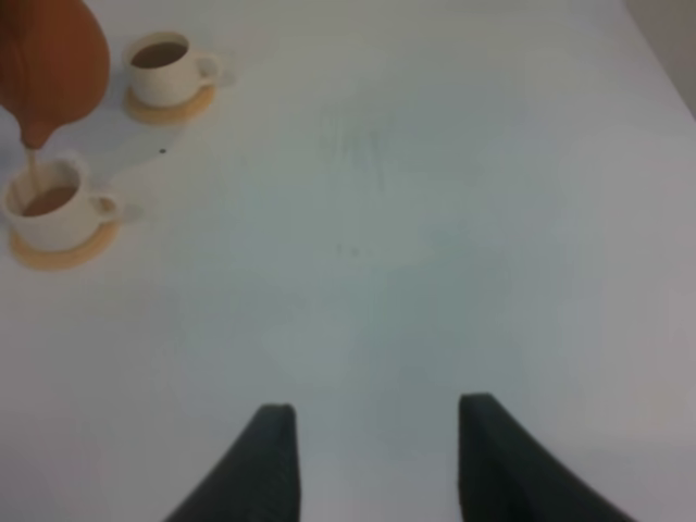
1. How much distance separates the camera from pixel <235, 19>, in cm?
57.2 cm
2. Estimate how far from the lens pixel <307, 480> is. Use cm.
33.0 cm
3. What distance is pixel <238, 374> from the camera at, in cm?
36.6 cm
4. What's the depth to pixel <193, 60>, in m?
0.486 m
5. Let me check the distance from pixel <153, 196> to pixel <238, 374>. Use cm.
15.2 cm
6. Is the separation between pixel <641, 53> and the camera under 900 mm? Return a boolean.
true
